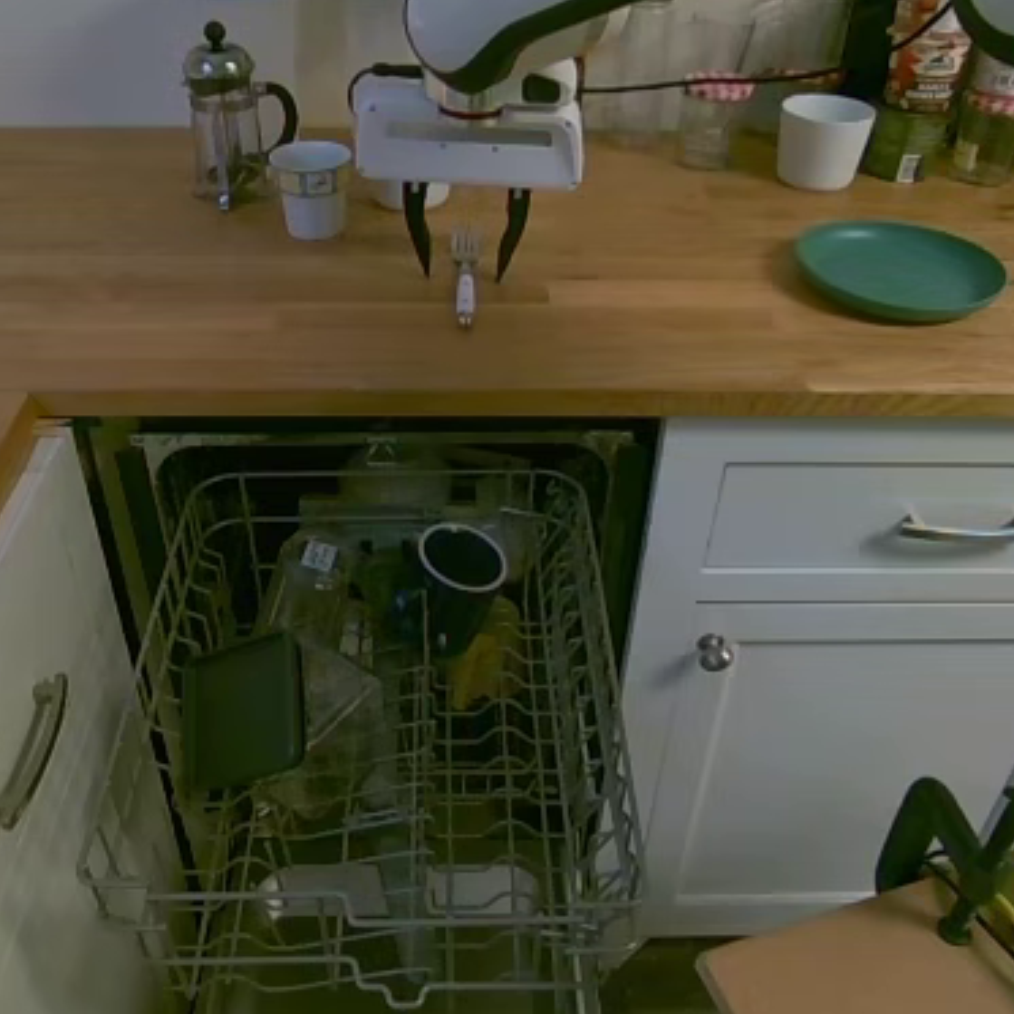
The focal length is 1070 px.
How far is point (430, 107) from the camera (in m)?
0.905
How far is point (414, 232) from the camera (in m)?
0.991
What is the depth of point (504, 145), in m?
0.918
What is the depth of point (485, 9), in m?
0.701
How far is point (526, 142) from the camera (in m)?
0.917
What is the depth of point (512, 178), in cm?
93.6
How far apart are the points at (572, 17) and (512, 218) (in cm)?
30.4
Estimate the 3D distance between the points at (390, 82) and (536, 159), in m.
0.140
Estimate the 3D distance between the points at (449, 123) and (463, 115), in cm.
2.4
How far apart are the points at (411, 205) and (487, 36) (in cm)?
27.2
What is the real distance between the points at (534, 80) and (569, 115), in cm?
4.4
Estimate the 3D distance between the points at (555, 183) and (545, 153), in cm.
2.9
